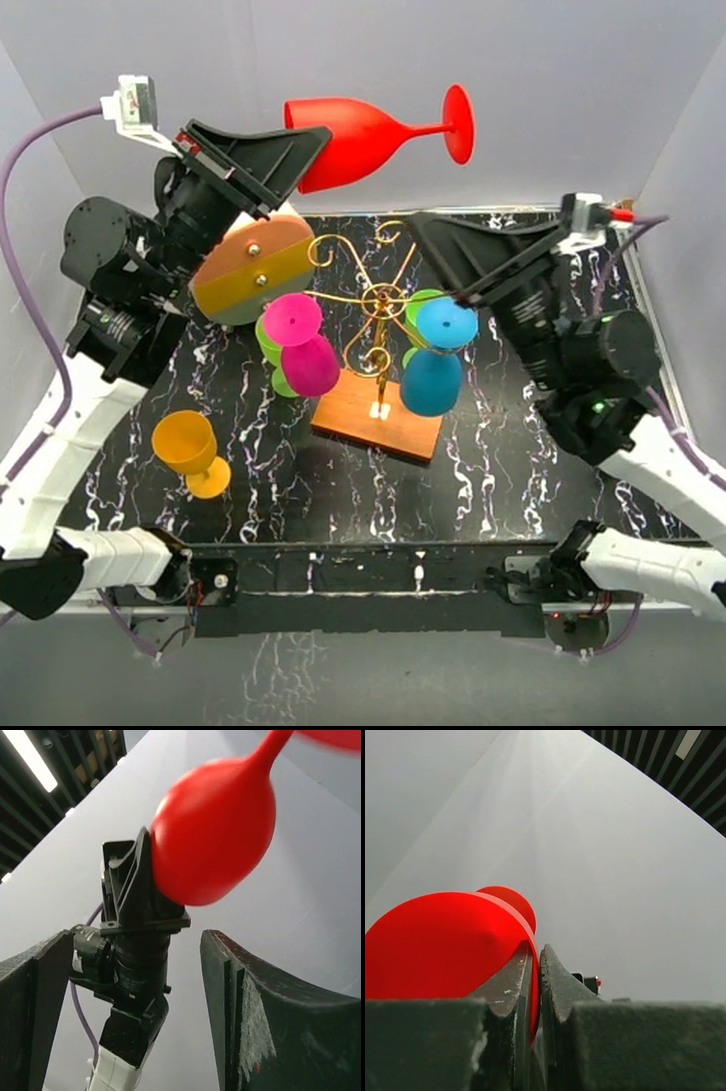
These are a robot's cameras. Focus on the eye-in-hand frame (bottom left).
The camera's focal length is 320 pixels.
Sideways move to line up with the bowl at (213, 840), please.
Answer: right: 4.3 centimetres
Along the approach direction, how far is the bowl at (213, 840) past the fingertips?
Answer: 5.7 centimetres
